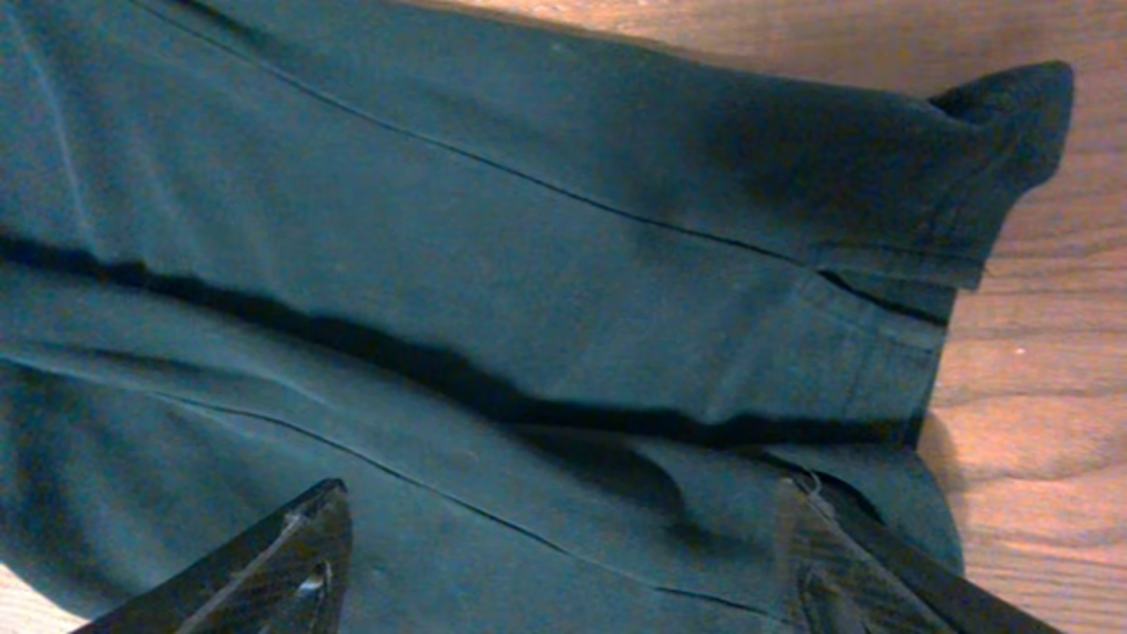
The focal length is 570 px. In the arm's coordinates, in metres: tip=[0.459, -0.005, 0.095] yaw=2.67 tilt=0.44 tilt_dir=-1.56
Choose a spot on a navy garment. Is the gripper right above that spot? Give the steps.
Navy garment: pixel (522, 273)
Where the gripper would land: (624, 404)
Offset right in the image: about -0.037 m
Offset up in the image: about 0.045 m
Image right, in the arm's axes = (cos(yaw), sin(yaw)) = (cos(2.67), sin(2.67)) = (-0.891, 0.454)
Image up, in the arm's axes = (-sin(yaw), cos(yaw)) = (-0.454, -0.891)
Move = offset right * image right + offset up * image up = -0.037 * (-0.891, 0.454) + 0.045 * (-0.454, -0.891) = (0.013, -0.057) m
Target = tip + move = (0.459, -0.005) + (0.013, -0.057) = (0.472, -0.062) m
Length of the move = sqrt(0.013^2 + (-0.057)^2) = 0.058 m
Lined up (within 0.02 m)? 0.058 >= 0.02, so no
